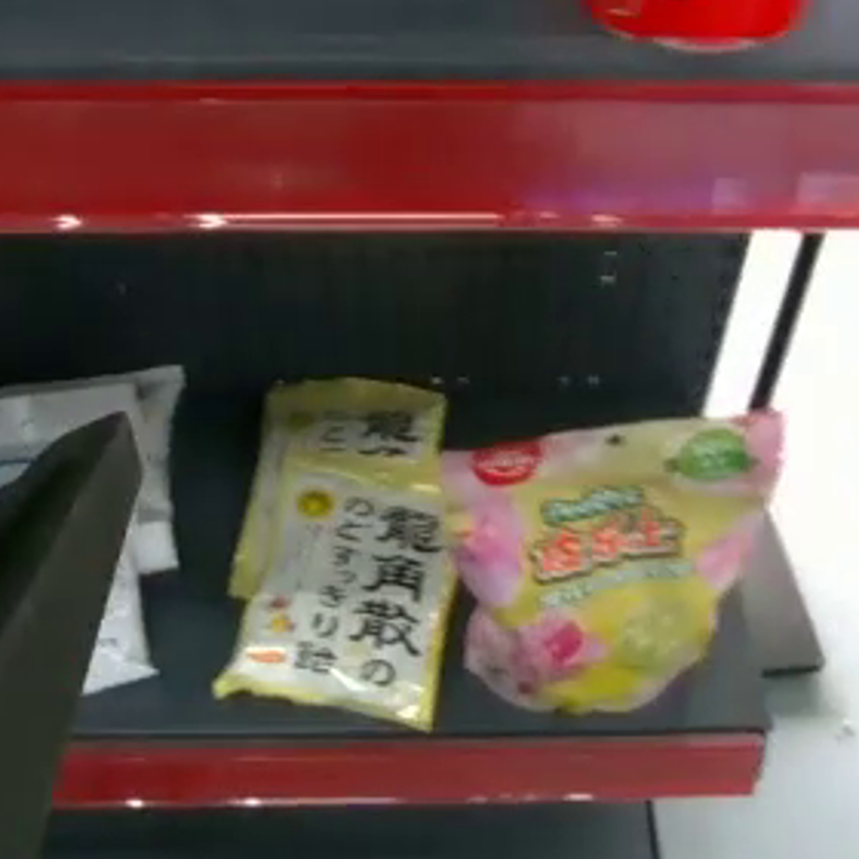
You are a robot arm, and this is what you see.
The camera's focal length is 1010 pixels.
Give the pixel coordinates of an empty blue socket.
I can't answer that: there isn't an empty blue socket in the photo.

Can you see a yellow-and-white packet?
Yes

